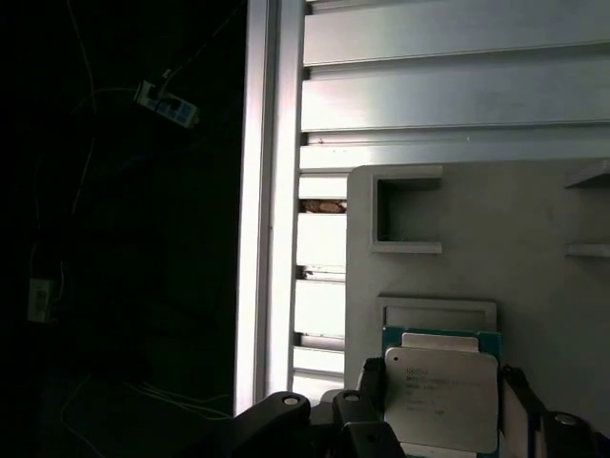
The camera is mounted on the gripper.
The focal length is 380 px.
The grey plastic tray @ (x=533, y=247) is how far from the point at (x=501, y=377), in m? Digits only.
=> 0.072
how far is the cpu @ (x=439, y=397) from the point at (x=463, y=200) in real life
In m, please. Digits only.
=> 0.097
What's the distance from my viewpoint to the grey plastic tray @ (x=533, y=247), in m? Digits only.
=> 0.181
Depth estimate for the cpu @ (x=439, y=397), please. In m, please. Digits only.
=> 0.144
What's the camera depth reading for the point at (x=498, y=354), in m? Digits only.
=> 0.150
From where this photo was taken, how far away is the point at (x=328, y=36), in m? Digits only.
=> 0.221
